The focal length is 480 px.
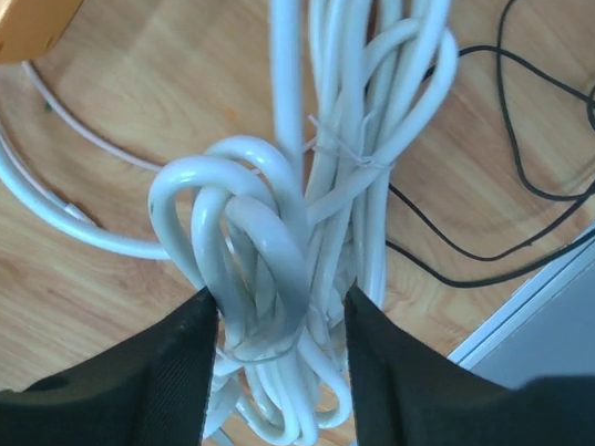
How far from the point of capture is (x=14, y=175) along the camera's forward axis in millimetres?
180

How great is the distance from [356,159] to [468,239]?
9.0cm

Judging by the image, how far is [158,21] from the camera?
0.18 meters

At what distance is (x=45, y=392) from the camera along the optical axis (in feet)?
0.21

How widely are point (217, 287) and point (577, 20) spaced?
17.6 centimetres

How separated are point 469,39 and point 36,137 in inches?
7.14

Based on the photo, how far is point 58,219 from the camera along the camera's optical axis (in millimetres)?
190

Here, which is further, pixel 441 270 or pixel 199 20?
pixel 441 270

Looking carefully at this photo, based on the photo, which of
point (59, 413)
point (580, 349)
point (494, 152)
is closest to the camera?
point (59, 413)

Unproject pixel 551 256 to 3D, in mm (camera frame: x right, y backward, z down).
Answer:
(125, -232, 16)

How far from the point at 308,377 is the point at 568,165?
150 millimetres

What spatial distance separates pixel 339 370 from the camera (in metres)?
0.18

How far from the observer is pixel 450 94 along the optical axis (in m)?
0.20

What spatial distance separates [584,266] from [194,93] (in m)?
0.21

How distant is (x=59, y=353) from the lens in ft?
0.80

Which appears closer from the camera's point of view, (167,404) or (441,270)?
(167,404)

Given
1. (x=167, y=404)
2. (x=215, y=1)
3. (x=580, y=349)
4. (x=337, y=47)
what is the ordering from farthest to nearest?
(x=580, y=349) > (x=215, y=1) > (x=337, y=47) > (x=167, y=404)

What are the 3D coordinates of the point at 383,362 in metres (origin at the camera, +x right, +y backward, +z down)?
(0.016, -0.085, 0.025)

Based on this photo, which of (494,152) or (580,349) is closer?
(494,152)

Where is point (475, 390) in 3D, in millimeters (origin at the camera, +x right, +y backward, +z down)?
(25, -67, 24)

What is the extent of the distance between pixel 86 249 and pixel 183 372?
0.14 meters

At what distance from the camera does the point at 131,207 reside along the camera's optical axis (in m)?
0.21

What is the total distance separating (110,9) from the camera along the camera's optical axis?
18.1 cm
